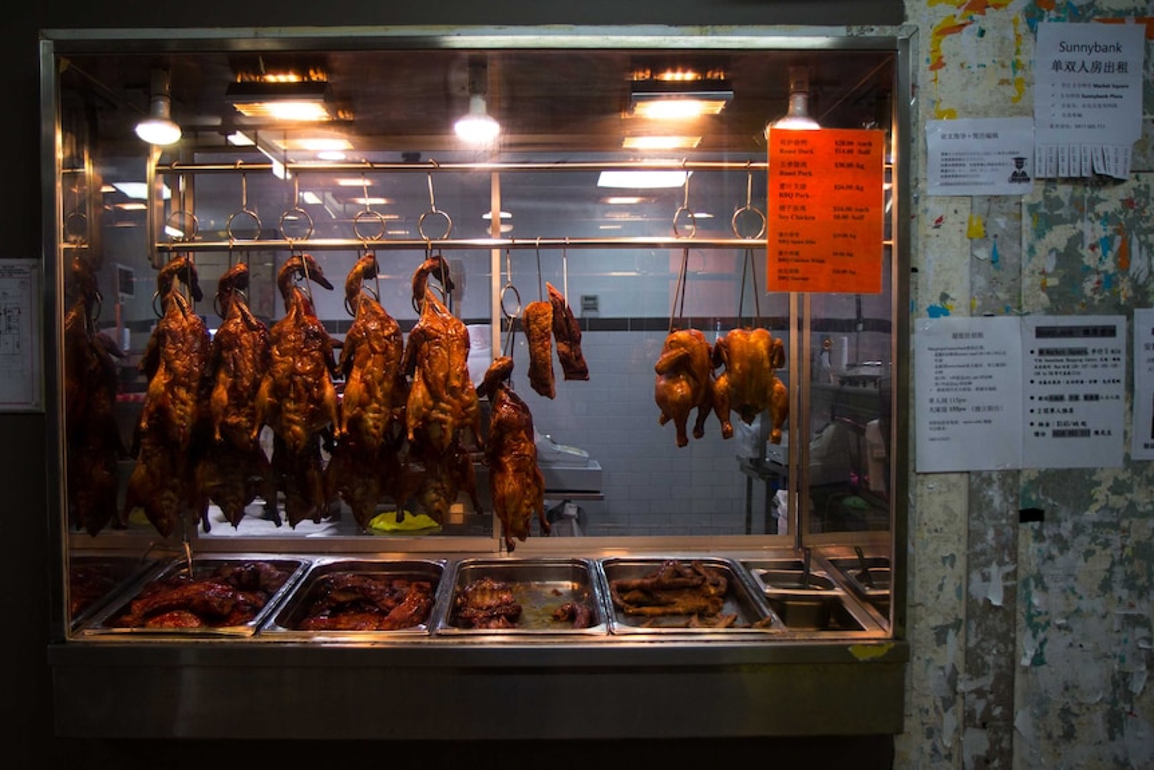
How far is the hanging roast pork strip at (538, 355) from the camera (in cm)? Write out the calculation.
Edge pixels: (537, 300), (541, 396)
Real size ≈ 34.3 cm
Size in the image = √((541 − 537)² + (396 − 300)²) = 96 px
Focal length ≈ 740 px
Distance = focal length × real size / size in the image = 740 × 34.3 / 96 = 264.4 cm
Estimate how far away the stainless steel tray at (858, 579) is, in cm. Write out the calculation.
Edge pixels: (829, 561), (889, 561)
Real size ≈ 21.0 cm
Size in the image = 889 − 829 = 60 px
Distance = focal length × real size / size in the image = 740 × 21.0 / 60 = 259.0 cm
